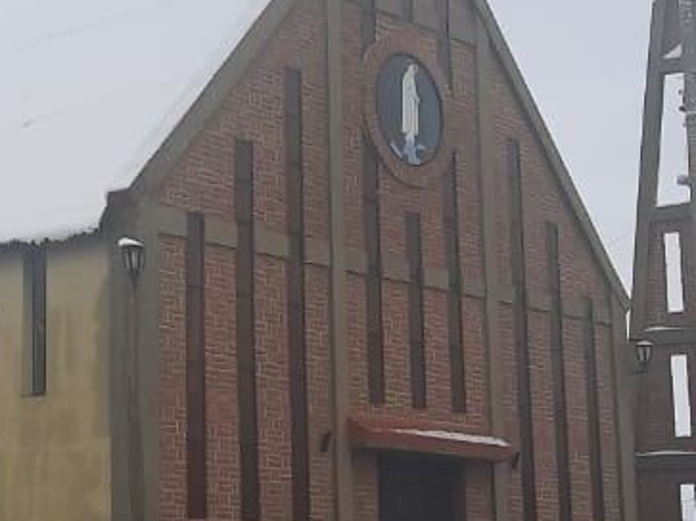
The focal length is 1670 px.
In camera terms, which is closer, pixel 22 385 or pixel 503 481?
pixel 22 385

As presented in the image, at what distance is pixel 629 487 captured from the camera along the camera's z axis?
28.7 metres

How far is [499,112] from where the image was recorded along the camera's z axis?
92.5 ft

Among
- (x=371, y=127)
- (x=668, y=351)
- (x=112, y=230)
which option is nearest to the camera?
(x=112, y=230)

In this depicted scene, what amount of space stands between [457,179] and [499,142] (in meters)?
1.50

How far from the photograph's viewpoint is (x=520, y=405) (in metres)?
26.9

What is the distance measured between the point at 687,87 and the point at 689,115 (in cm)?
50

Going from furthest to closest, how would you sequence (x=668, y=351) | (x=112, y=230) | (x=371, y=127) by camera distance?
1. (x=668, y=351)
2. (x=371, y=127)
3. (x=112, y=230)

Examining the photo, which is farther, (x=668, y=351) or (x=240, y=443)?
(x=668, y=351)

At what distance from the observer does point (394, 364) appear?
80.0 ft

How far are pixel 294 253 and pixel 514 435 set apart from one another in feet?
18.5

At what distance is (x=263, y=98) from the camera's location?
75.3 feet

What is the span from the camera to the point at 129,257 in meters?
20.1

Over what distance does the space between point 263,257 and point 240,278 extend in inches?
24.2

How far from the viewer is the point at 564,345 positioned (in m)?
28.3

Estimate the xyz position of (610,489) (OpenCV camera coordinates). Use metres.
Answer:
(4.20, 3.74, 28.50)

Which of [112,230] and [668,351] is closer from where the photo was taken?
[112,230]

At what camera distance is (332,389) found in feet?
74.9

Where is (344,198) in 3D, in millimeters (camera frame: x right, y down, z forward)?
(-74, -884, 24039)

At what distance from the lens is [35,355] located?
21.0 meters

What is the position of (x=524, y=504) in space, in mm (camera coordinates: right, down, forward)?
(2630, 3737, 26458)

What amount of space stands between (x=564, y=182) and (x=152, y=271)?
10.7 meters

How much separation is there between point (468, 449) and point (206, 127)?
6295 millimetres
